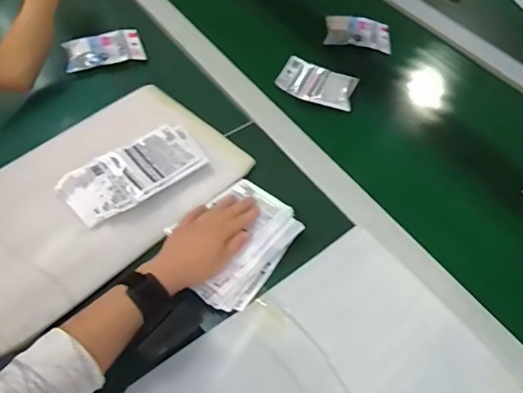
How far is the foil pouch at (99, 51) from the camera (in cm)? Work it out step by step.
Opposite edges: (66, 55), (142, 42)
Real span: about 14.1 cm
Span in the image = sqrt((142 - 66)^2 + (55 - 42)^2) = 77 px
Focal length: about 460 px
Depth = focal length * real span / span in the image = 460 * 14.1 / 77 = 84.2 cm
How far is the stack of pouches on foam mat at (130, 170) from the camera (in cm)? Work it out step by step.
Opposite edges: (69, 207), (192, 139)
Real span: about 20.3 cm
Span in the image = sqrt((192 - 69)^2 + (207 - 139)^2) = 141 px
Depth = focal length * real span / span in the image = 460 * 20.3 / 141 = 66.2 cm
